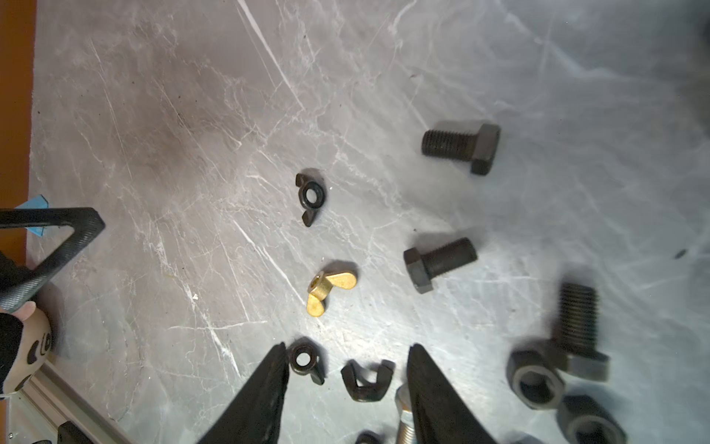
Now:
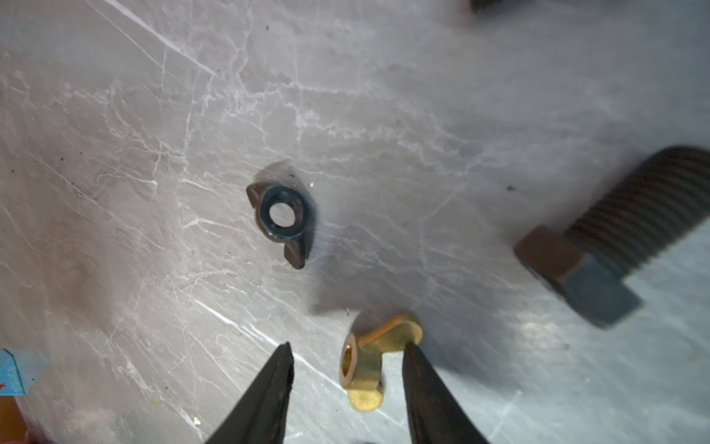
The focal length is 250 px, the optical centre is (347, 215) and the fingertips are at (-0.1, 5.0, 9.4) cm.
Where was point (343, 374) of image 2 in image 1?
[308, 288]
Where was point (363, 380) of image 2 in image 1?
[318, 294]
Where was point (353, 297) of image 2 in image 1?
[328, 252]
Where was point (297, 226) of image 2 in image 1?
[316, 205]
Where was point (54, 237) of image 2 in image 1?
[143, 139]
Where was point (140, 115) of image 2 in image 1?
[249, 104]
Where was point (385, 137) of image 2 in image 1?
[373, 183]
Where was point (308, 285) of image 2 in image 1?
[307, 237]
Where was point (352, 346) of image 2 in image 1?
[320, 277]
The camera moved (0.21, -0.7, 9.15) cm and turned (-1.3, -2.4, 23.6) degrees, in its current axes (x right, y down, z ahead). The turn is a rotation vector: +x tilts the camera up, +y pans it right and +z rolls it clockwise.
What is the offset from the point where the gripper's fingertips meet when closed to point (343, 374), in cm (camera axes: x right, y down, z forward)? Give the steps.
Match in image 1: (308, 288)
Lens distortion: small
Without the rotation = (308, 288) rotated by (1.3, 2.4, -23.6) degrees = (350, 289)
Disparity in y = 289 - 374 = -85 px
Pixels from centre = 289 - 215 = 74 px
Depth = (focal length × move down - pixels from centre × move ahead) / disparity = (250 × (-0.7) - 74 × 9.15) / (-85) = (-175 - 677.1) / (-85) = -852.1 / (-85) = 10.0 cm
Right of the camera ≈ -0.2 cm
Down from the camera ≈ 6.0 cm
From the fingertips = (right, down, depth) - fingertips = (-0.2, 6.0, 10.0) - (-0.1, 5.0, 9.4) = (-0.1, 1.0, 0.6) cm
Between the fingers? maybe
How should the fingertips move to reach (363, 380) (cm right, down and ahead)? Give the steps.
Match in image 1: (318, 294)
Lens distortion: small
Without the rotation = (318, 294) rotated by (1.3, 2.4, -23.6) degrees = (361, 291)
Disparity in y = 291 - 380 = -89 px
Pixels from centre = 291 - 215 = 76 px
Depth = (focal length × move down - pixels from centre × move ahead) / disparity = (250 × (-0.7) - 76 × 9.15) / (-89) = (-175 - 695.4) / (-89) = -870.4 / (-89) = 9.8 cm
Right of the camera ≈ 0.6 cm
Down from the camera ≈ 6.1 cm
From the fingertips = (right, down, depth) - fingertips = (0.6, 6.1, 9.8) - (-0.1, 5.0, 9.4) = (0.7, 1.1, 0.4) cm
Between the fingers? maybe
